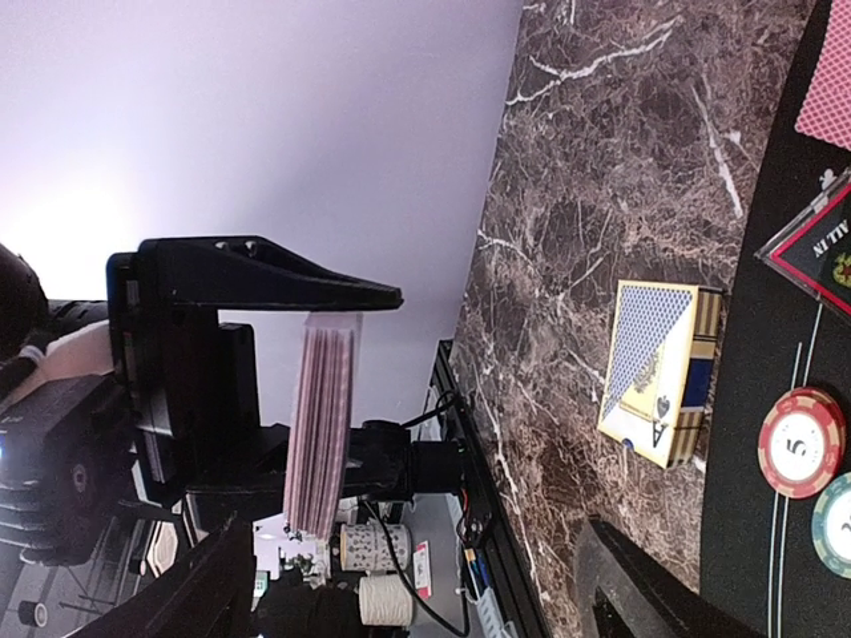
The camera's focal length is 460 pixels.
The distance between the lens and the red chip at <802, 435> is twelve centimetres.
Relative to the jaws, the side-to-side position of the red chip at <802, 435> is fifteen centimetres right.
